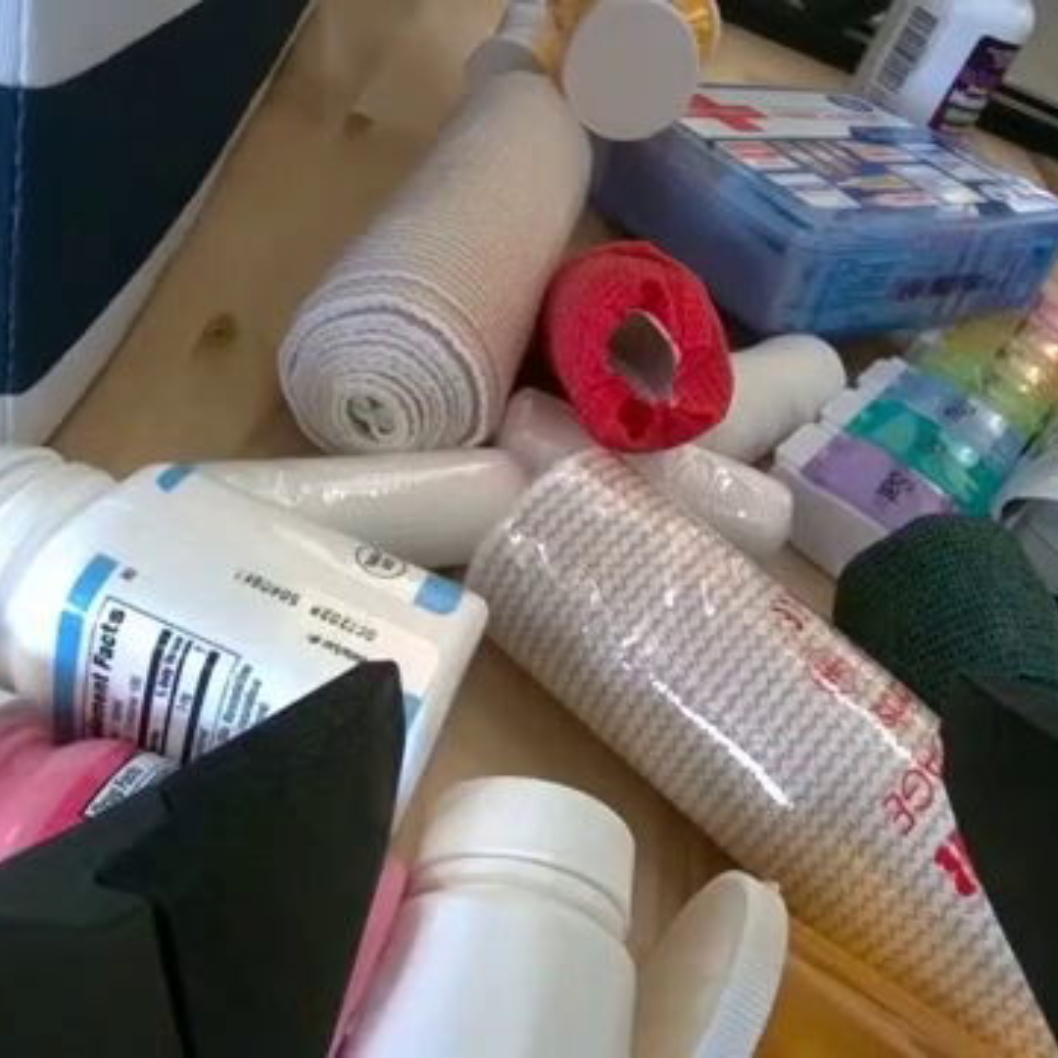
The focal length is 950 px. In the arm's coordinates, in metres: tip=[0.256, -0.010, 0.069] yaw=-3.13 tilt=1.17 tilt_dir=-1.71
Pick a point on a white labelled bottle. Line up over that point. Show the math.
White labelled bottle: at (183, 615)
Where the gripper would land: (541, 892)
Gap right in the picture ≈ -0.061 m
Gap up in the picture ≈ 0.027 m
Picture right, in the arm's axes = (cos(yaw), sin(yaw)) = (cos(-3.13), sin(-3.13)) = (-1.000, -0.012)
Picture up, in the arm's axes = (-sin(yaw), cos(yaw)) = (0.012, -1.000)
Move = gap right × picture right + gap up × picture up = -0.061 × (-1.000, -0.012) + 0.027 × (0.012, -1.000) = (0.061, -0.026) m
Goal = tip + move = (0.256, -0.010) + (0.061, -0.026) = (0.317, -0.036) m
Distance to move = √(0.061² + (-0.026)²) = 0.066 m
Lined up before the move (within 0.02 m)? 0.066 ≥ 0.02, so no
